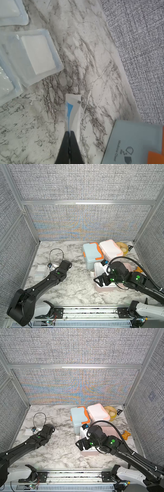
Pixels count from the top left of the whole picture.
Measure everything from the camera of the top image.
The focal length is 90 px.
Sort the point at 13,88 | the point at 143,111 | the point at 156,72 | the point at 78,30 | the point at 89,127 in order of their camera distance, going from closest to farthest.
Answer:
the point at 13,88 < the point at 89,127 < the point at 78,30 < the point at 156,72 < the point at 143,111

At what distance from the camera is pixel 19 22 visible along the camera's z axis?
161mm

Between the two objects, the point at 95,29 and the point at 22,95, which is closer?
the point at 22,95

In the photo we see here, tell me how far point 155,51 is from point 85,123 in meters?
0.395

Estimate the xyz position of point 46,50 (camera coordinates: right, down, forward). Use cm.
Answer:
(-7.8, -6.4, 19.2)

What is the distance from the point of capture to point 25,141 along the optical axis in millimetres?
146

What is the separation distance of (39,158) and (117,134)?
243 millimetres

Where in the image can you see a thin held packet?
(72, 110)

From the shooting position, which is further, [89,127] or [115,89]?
[115,89]

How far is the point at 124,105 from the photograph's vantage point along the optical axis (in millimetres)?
416

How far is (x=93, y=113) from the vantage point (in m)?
0.280

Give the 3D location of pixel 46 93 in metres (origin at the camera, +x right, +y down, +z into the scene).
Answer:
(-0.076, 0.024, 0.186)

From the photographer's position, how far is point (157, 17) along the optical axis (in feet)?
1.244

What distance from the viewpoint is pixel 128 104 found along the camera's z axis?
1.456ft

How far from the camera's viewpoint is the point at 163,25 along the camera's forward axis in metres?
0.382

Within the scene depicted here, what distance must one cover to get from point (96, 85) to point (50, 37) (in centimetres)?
19.1

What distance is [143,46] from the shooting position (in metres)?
0.434

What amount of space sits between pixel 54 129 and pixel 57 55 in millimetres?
155
